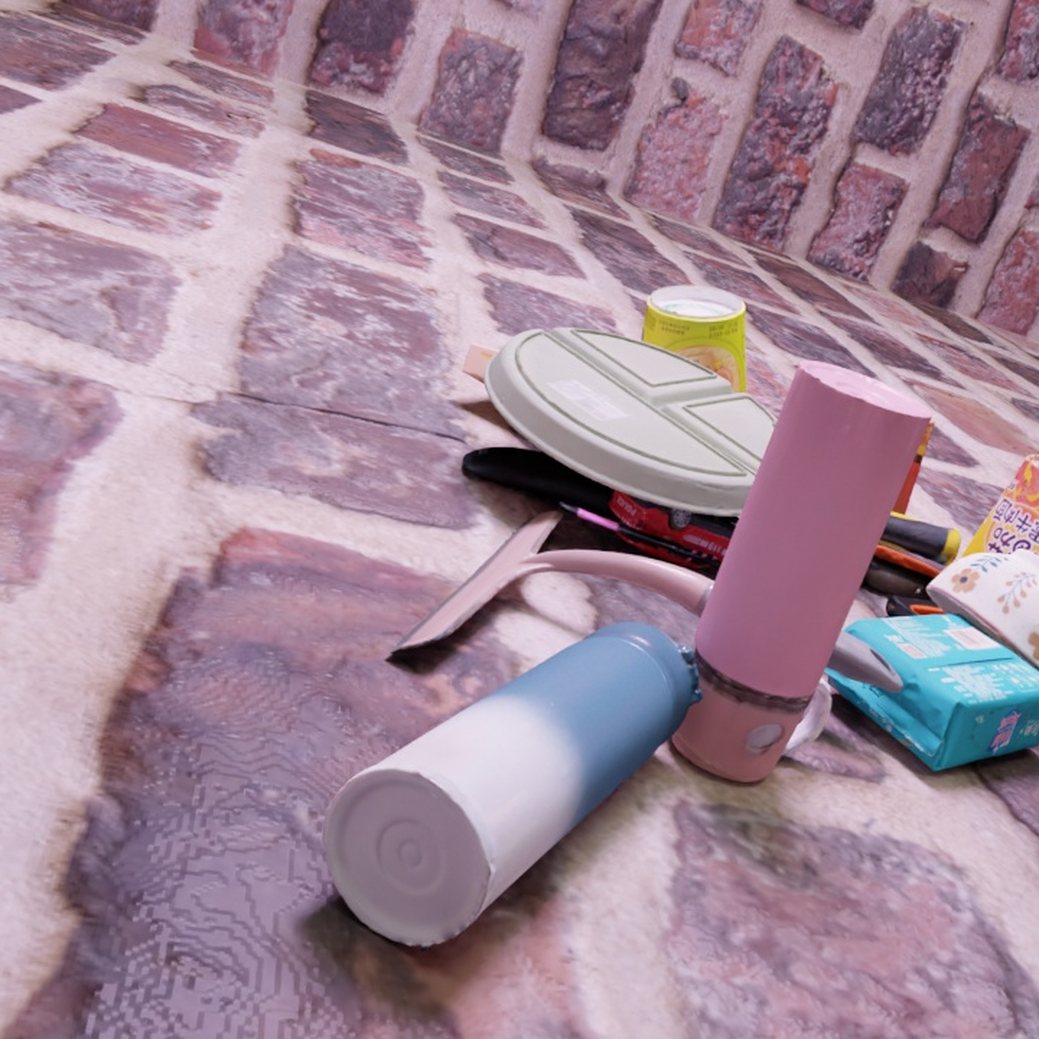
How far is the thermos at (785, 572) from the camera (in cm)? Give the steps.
Opposite edges: (872, 378), (716, 776)
Real size parallel to the image plane ≈ 20.4 cm
Size in the image = √((872 - 716)² + (776 - 378)²) = 427 px
Focal length ≈ 1320 px
Depth = focal length × real size / size in the image = 1320 × 20.4 / 427 = 63.1 cm
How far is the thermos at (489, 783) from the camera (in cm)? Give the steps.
Opposite edges: (352, 912), (659, 629)
Real size parallel to the image plane ≈ 16.9 cm
Size in the image = √((659 - 352)² + (912 - 629)²) = 418 px
Depth = focal length × real size / size in the image = 1320 × 16.9 / 418 = 53.4 cm
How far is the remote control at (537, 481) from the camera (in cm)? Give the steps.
Opposite edges: (465, 454), (610, 500)
Real size parallel to the image plane ≈ 10.6 cm
Size in the image = √((610 - 465)² + (500 - 454)²) = 152 px
Depth = focal length × real size / size in the image = 1320 × 10.6 / 152 = 92.1 cm
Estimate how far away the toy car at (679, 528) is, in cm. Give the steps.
Opposite edges: (610, 511), (730, 540)
Real size parallel to the image plane ≈ 8.3 cm
Size in the image = √((730 - 610)² + (540 - 511)²) = 123 px
Depth = focal length × real size / size in the image = 1320 × 8.3 / 123 = 89.1 cm
